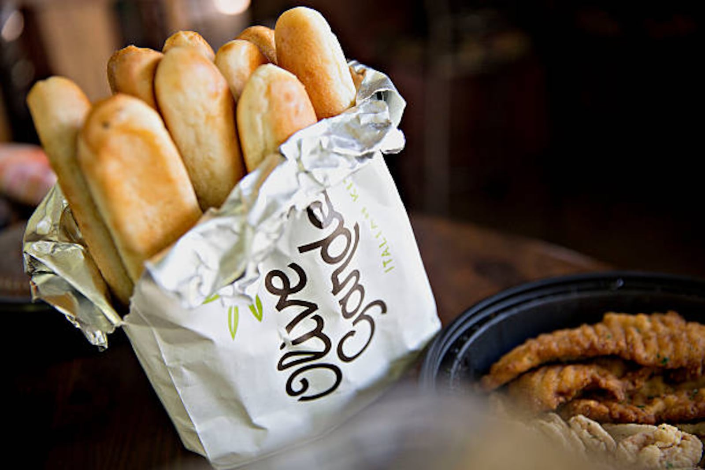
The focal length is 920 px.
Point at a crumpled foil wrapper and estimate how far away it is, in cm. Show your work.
Pixel: (224, 227)
Edges: (49, 303), (404, 105)
Apparent size = √((404 − 49)² + (303 − 105)²) = 406 px
Actual size ≈ 21.1 cm
Depth = focal length × actual size ÷ apparent size = 920 × 21.1 ÷ 406 = 47.8 cm
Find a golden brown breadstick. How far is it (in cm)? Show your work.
Pixel: (61, 153)
Edges: (44, 81), (122, 303)
Apparent size = √((122 − 44)² + (303 − 81)²) = 235 px
Actual size ≈ 11.9 cm
Depth = focal length × actual size ÷ apparent size = 920 × 11.9 ÷ 235 = 46.6 cm
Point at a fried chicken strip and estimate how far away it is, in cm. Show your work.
Pixel: (564, 385)
Edges: (509, 392), (620, 378)
Apparent size = √((620 − 509)² + (392 − 378)²) = 112 px
Actual size ≈ 6.8 cm
Depth = focal length × actual size ÷ apparent size = 920 × 6.8 ÷ 112 = 55.9 cm
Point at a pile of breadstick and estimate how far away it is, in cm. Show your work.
Pixel: (182, 131)
Edges: (69, 201), (334, 35)
Apparent size = √((334 − 69)² + (201 − 35)²) = 313 px
Actual size ≈ 16.2 cm
Depth = focal length × actual size ÷ apparent size = 920 × 16.2 ÷ 313 = 47.6 cm
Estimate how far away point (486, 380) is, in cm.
56.8
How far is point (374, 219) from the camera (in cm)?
53.3
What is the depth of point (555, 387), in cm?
54.9
